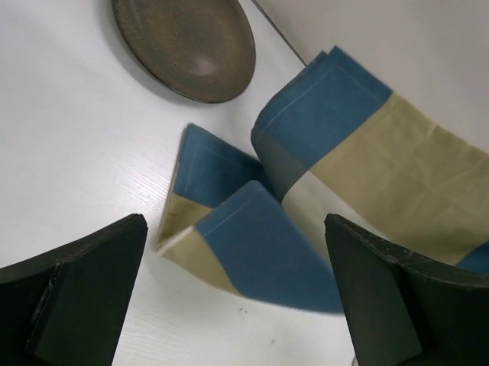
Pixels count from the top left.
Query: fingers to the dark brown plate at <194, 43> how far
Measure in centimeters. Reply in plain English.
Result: 39.7 cm in a straight line.
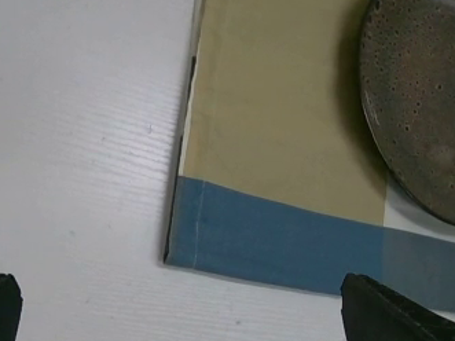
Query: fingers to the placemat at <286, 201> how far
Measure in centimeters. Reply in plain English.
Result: 26.9 cm in a straight line.
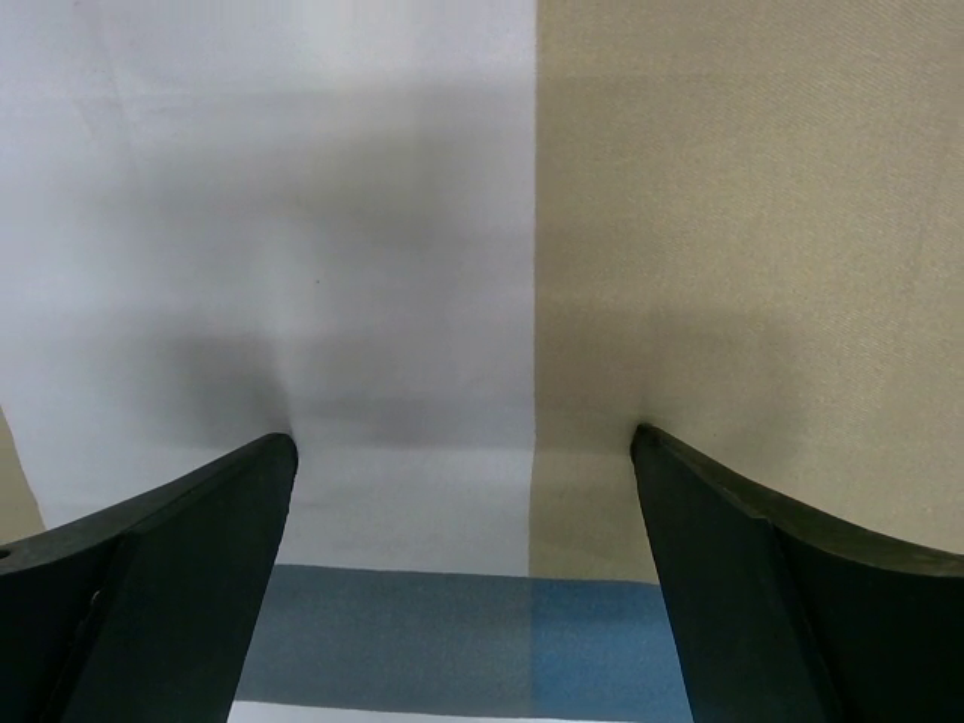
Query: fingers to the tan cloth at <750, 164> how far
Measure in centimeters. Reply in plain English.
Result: 8.9 cm in a straight line.
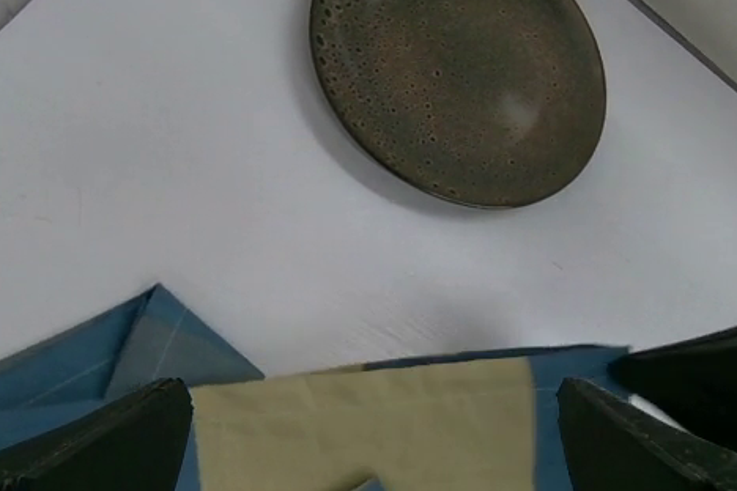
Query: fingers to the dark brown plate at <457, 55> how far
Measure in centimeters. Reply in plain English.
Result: 39.5 cm in a straight line.
